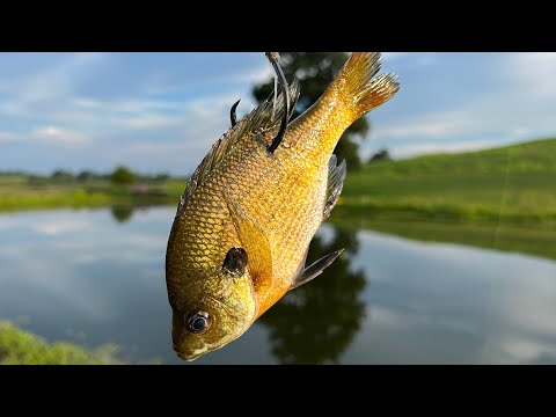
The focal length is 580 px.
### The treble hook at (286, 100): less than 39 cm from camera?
yes

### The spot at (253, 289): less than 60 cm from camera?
yes

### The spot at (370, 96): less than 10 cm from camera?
no

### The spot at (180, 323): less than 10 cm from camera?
no

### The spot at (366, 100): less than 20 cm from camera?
no

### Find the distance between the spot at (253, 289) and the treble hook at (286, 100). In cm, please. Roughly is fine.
9 cm

